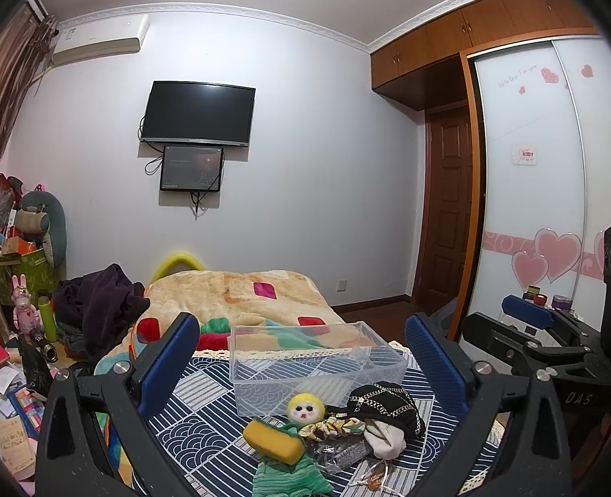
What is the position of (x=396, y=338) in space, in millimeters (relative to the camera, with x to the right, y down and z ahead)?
(696, 688, 1724)

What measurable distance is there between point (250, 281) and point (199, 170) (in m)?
0.869

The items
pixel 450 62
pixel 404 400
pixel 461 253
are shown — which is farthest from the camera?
pixel 461 253

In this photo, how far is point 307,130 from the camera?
1698 mm

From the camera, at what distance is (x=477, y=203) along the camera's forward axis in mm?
1120

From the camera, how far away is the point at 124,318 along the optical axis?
1.986ft

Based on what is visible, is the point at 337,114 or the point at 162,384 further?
the point at 337,114

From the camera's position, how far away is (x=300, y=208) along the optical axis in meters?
1.795

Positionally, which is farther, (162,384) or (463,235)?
(463,235)

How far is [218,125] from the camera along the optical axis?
1.374m

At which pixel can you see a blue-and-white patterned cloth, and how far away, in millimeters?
[206,391], 311 millimeters

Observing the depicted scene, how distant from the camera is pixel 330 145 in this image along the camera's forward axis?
1.799 m

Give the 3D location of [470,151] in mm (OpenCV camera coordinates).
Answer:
(1424, -825, 1677)

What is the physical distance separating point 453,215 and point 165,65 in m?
2.590

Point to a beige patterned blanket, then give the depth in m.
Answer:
(238, 298), 0.813 m

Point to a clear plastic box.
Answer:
[317,367]

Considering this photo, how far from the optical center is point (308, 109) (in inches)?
65.65

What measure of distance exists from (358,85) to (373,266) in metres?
1.655

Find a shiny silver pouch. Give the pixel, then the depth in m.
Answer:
[339,454], 0.204 m

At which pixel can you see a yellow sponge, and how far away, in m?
(273, 441), 0.187 m

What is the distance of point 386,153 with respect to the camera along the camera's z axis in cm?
204.7

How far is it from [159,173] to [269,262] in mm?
984
